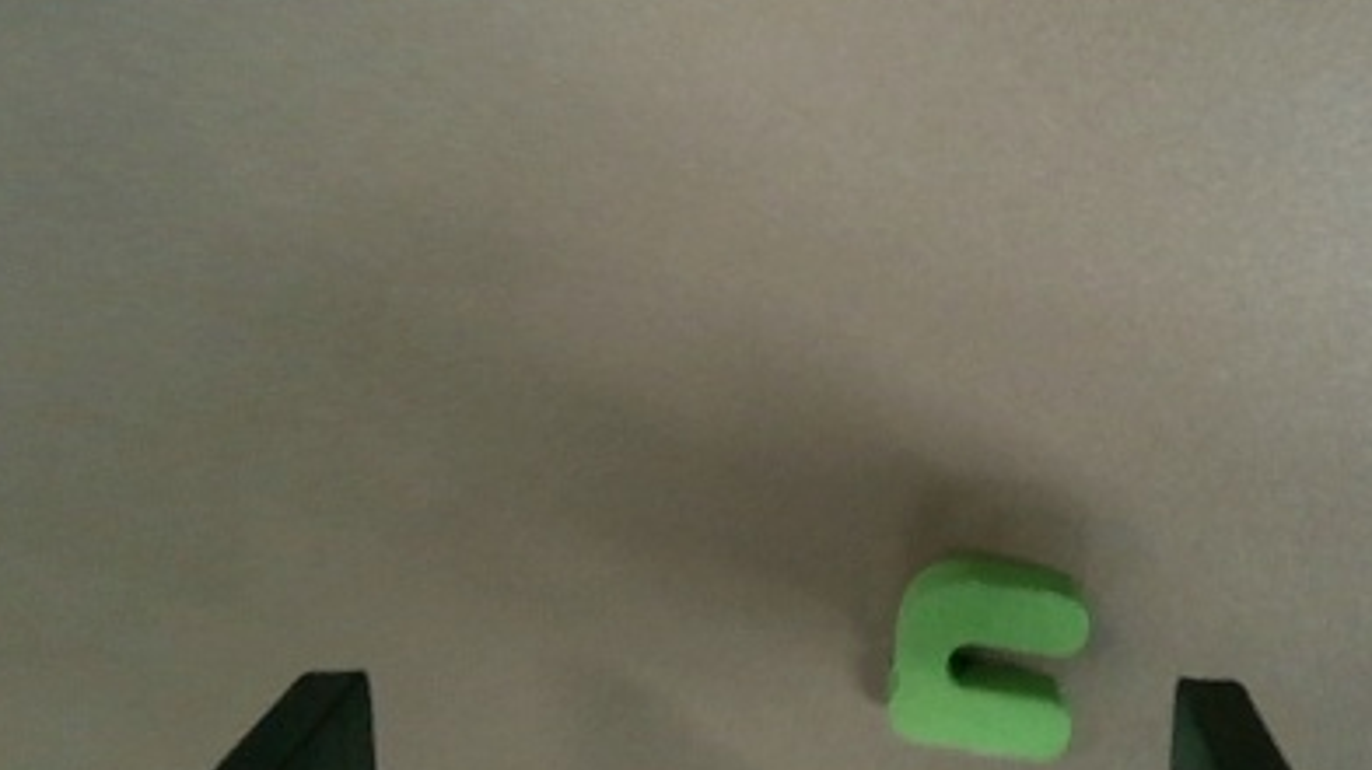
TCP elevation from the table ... 18 mm
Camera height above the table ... 172 mm
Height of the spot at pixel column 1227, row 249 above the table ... 0 mm
